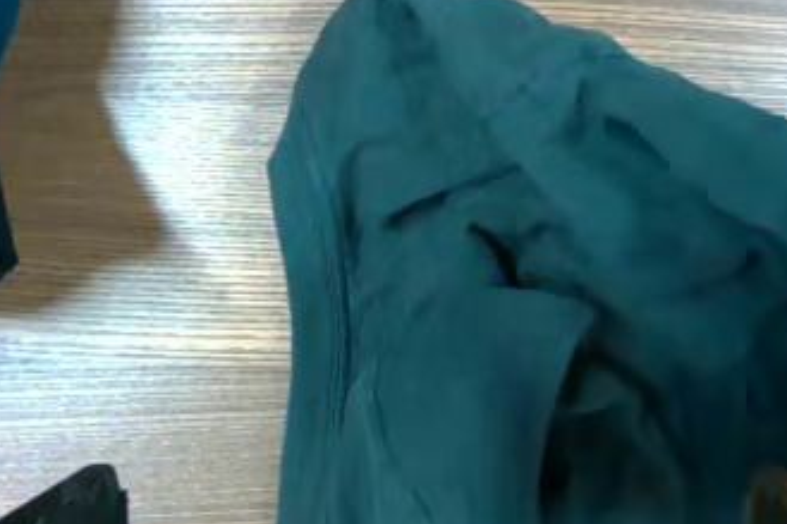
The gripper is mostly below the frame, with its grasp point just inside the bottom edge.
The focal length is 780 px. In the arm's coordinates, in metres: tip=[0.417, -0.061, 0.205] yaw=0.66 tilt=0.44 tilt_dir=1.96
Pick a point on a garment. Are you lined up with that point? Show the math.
Garment: pixel (644, 295)
Where the gripper would land: (373, 305)
Offset right in the picture ≈ 0.104 m
Offset up in the picture ≈ 0.003 m
Picture right, in the arm's axes = (cos(yaw), sin(yaw)) = (cos(0.66), sin(0.66)) = (0.790, 0.613)
Picture up, in the arm's axes = (-sin(yaw), cos(yaw)) = (-0.613, 0.790)
Move = offset right · picture right + offset up · picture up = 0.104 · (0.790, 0.613) + 0.003 · (-0.613, 0.790) = (0.080, 0.066) m
New position = tip + move = (0.417, -0.061) + (0.080, 0.066) = (0.497, 0.005) m
Length of the move = √(0.080² + 0.066²) = 0.104 m
Lined up (within 0.02 m)? 0.104 ≥ 0.02, so no
